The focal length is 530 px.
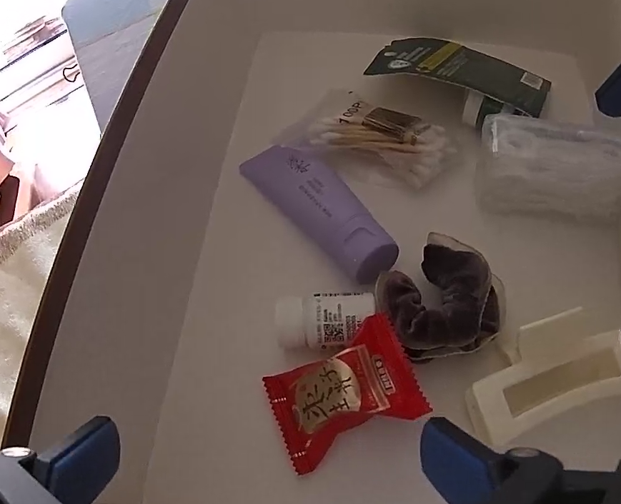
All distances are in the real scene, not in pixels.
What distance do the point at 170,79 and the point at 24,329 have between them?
50.4cm

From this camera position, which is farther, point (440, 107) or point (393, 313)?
point (440, 107)

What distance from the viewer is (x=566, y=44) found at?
13.36 inches

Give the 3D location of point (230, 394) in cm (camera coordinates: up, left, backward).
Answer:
(-7.1, 4.0, -25.7)

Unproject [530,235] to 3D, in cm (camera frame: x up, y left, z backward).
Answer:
(1.1, -12.3, -28.0)

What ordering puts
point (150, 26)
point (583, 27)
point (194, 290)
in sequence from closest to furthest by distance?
1. point (194, 290)
2. point (583, 27)
3. point (150, 26)

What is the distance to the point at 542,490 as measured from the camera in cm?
7.9

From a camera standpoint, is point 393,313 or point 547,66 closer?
point 393,313

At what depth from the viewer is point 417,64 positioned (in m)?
0.312

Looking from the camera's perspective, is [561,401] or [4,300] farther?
[4,300]

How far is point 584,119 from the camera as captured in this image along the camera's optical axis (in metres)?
0.318

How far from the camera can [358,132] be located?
0.293 m

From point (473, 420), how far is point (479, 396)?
0.016 meters

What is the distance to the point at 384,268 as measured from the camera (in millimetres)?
267

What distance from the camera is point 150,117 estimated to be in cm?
22.4

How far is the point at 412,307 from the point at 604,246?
0.132 meters

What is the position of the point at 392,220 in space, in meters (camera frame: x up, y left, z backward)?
(0.018, -0.046, -0.294)

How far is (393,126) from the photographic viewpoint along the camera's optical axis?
28.8 centimetres

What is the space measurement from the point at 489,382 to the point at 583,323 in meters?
0.053

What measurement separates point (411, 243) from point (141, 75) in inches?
6.41

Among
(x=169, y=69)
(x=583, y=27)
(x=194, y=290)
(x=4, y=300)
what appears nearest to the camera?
(x=169, y=69)

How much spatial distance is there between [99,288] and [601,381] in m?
0.221

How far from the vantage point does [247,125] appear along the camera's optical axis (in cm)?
33.9
